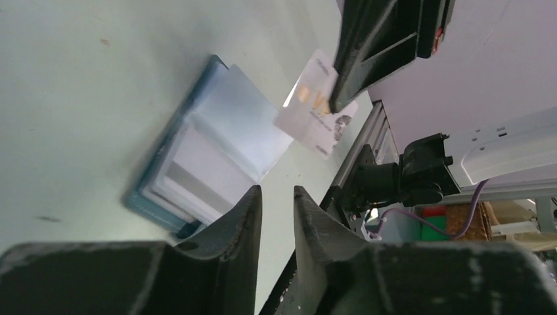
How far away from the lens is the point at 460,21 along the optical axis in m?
0.56

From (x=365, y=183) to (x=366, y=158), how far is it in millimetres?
79

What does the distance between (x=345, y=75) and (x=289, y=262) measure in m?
0.20

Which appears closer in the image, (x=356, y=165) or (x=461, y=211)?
(x=356, y=165)

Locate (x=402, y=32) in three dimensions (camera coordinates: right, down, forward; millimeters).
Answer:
(89, -91, 203)

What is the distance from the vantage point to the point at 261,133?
0.28 metres

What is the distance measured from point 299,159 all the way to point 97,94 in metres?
0.23

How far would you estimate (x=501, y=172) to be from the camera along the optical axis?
35.4 centimetres

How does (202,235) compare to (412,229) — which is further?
(412,229)

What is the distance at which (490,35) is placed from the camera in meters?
0.55

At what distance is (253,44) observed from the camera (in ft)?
1.05

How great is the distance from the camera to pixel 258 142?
0.900 feet

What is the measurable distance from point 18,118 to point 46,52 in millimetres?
42

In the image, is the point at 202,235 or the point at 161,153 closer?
the point at 202,235

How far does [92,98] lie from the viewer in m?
0.17

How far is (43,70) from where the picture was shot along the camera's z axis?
0.509 ft

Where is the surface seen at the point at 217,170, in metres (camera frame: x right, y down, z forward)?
(-0.050, 0.010, 0.226)
